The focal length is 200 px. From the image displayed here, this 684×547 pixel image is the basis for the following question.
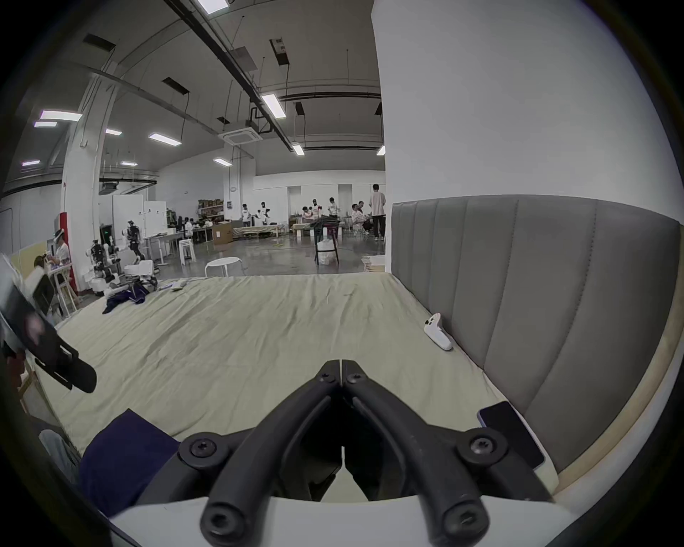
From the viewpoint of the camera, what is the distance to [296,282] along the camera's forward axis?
0.983 m

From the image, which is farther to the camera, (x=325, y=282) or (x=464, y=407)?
(x=325, y=282)

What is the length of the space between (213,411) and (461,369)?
52.9 cm

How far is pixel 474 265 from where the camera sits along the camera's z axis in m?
0.405

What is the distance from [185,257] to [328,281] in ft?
15.773

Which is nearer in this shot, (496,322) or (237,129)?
(496,322)

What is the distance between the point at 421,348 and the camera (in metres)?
0.474

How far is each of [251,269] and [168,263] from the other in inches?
116.73

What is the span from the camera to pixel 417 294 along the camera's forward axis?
75.1 cm

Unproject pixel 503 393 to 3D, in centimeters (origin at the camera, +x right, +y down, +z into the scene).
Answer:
(33.0, 24.3, 27.7)

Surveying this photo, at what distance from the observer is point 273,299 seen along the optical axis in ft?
2.581

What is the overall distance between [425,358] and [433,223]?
40.7cm

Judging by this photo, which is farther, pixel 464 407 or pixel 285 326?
pixel 285 326

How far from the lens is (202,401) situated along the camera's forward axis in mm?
290

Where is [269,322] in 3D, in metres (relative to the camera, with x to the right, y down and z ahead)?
(-0.233, 0.155, 0.611)

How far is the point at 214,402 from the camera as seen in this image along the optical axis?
0.296 meters

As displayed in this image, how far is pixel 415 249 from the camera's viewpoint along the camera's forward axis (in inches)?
29.34

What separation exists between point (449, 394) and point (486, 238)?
0.332 meters

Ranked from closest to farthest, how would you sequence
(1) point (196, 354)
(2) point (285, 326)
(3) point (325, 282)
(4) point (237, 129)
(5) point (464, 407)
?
1. (5) point (464, 407)
2. (1) point (196, 354)
3. (2) point (285, 326)
4. (3) point (325, 282)
5. (4) point (237, 129)

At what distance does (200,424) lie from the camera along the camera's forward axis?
23.8cm

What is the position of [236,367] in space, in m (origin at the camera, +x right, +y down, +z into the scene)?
(-0.251, 0.221, 0.405)

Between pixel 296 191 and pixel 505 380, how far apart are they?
23.386 feet

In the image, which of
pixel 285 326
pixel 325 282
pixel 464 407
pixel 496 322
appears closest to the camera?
pixel 464 407
